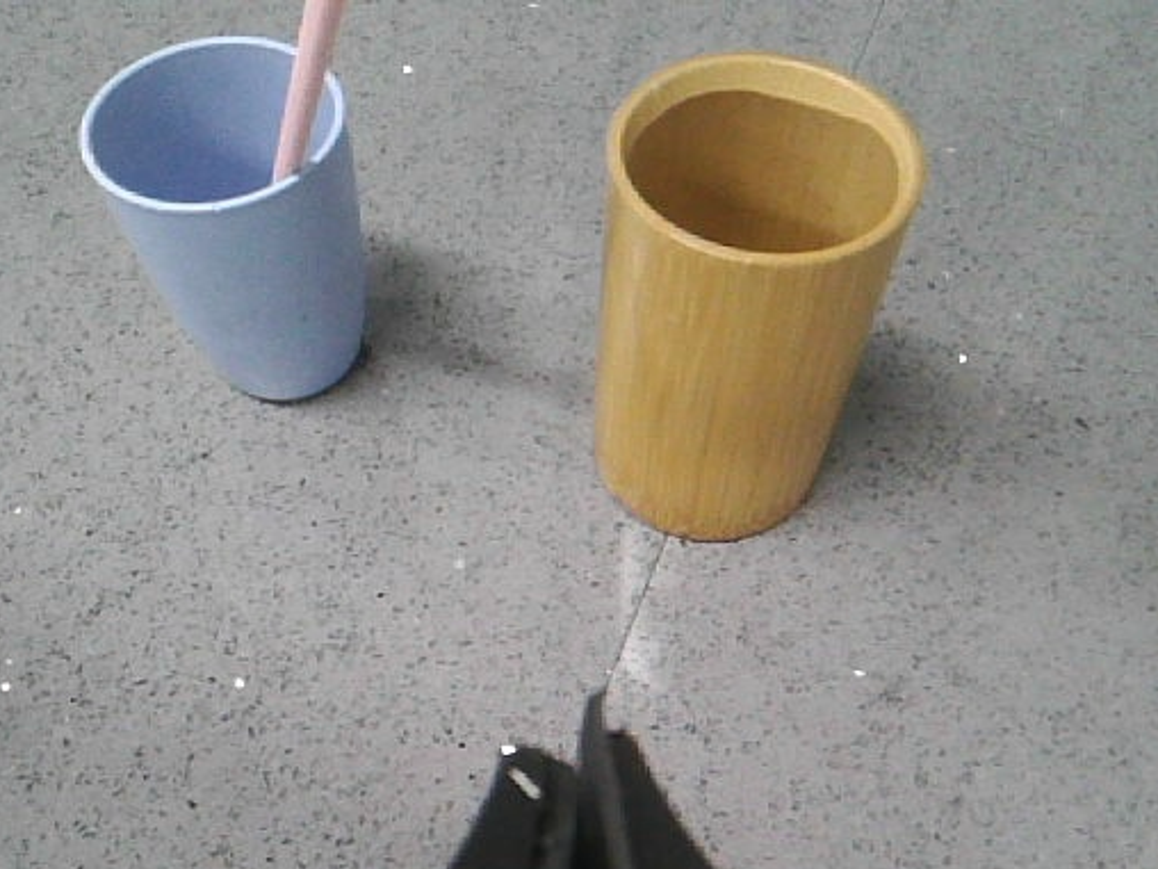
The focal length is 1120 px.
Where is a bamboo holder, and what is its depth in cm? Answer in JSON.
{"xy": [769, 172], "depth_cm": 33.5}
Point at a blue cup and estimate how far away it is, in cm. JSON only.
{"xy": [256, 263], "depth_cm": 34.1}
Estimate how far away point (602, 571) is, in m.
0.38
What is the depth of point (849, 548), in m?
0.38
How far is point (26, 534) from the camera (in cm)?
38.8
